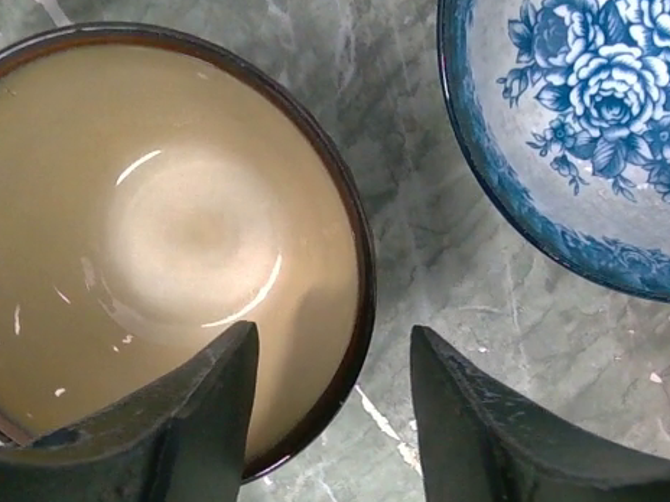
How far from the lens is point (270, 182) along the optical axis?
0.164 metres

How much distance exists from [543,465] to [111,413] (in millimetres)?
63

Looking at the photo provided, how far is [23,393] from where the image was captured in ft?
0.470

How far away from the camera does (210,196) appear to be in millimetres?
178

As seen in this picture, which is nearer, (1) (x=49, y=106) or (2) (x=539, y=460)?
(2) (x=539, y=460)

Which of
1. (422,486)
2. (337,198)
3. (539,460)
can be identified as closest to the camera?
(539,460)

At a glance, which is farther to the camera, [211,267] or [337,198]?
[211,267]

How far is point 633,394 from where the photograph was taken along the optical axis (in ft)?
0.616

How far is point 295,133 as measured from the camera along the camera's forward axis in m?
0.121

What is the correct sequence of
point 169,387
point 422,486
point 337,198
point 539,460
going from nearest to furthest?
point 539,460
point 169,387
point 337,198
point 422,486

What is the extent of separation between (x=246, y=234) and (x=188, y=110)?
0.050 m

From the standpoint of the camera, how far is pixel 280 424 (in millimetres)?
141

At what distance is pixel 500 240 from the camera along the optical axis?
0.590 feet

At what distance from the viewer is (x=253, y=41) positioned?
173 millimetres

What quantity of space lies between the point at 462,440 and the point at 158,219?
122mm

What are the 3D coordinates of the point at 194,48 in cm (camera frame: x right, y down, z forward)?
(-2.9, -4.2, 11.8)

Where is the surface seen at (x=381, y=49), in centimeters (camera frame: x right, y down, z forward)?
(1.4, -6.0, 17.0)

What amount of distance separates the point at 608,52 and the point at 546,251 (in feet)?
0.235

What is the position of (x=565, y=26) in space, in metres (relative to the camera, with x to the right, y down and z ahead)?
(0.063, -0.061, 0.154)

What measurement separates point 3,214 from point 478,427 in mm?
129

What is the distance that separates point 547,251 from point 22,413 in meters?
0.133

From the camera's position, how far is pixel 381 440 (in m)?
0.199

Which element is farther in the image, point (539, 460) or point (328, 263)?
point (328, 263)
